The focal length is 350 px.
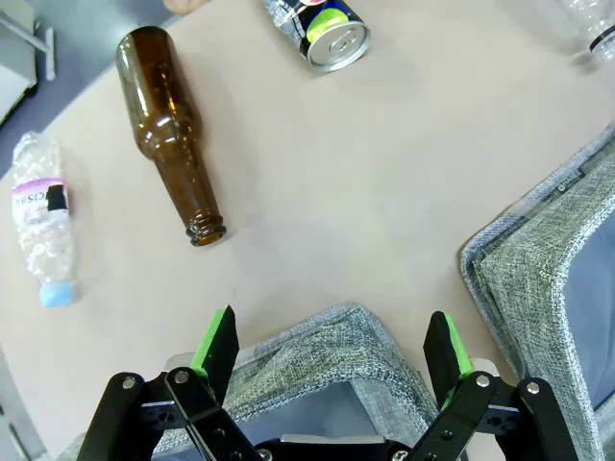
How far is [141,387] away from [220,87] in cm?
24.9

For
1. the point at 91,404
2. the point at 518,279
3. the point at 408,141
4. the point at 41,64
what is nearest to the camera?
the point at 518,279

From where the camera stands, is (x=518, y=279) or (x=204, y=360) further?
(x=518, y=279)

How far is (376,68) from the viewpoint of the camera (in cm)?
25.0

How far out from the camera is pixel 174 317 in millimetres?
260

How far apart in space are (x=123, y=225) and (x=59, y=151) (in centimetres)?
12.3

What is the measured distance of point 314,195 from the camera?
0.250 meters

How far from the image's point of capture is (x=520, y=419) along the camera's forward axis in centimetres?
8.1

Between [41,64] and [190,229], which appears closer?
[190,229]

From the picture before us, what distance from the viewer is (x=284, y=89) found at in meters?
0.260

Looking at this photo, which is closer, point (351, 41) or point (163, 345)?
point (351, 41)

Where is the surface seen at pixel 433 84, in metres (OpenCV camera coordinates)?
(0.098, -0.117, 0.242)

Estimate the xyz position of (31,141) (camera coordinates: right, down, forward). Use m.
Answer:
(-0.272, -0.092, 0.257)

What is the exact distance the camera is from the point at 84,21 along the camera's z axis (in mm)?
1234

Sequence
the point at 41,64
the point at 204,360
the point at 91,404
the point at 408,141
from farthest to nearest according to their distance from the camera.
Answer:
the point at 41,64, the point at 91,404, the point at 408,141, the point at 204,360

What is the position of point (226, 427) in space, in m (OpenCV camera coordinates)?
(-0.021, 0.049, 0.077)

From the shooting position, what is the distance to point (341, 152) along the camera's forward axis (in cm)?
24.9

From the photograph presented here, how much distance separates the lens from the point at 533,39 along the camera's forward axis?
22.9cm

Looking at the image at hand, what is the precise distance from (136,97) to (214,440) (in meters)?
0.242

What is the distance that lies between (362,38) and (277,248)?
0.171m

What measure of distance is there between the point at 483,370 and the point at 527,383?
0.018m

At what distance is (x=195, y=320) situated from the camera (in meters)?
0.256

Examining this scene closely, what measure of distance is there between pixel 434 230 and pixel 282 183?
0.379 ft
